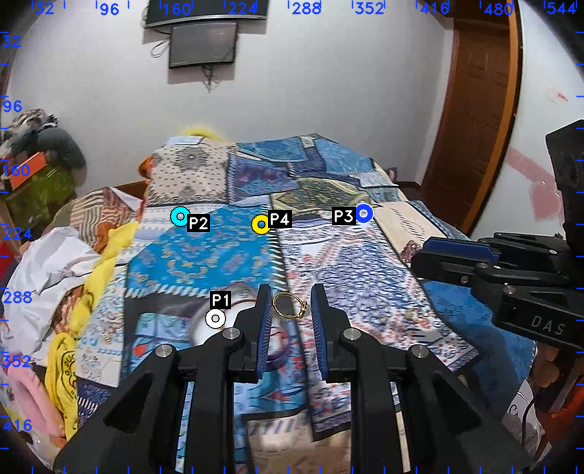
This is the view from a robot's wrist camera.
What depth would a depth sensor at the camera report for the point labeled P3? Somewhere near 37.5 centimetres.
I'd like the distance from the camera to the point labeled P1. 21.7 centimetres from the camera.
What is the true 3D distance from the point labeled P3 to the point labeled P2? It comes to 41.2 centimetres.
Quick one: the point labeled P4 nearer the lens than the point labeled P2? yes
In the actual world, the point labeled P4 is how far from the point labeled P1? Looks like 20.5 centimetres.
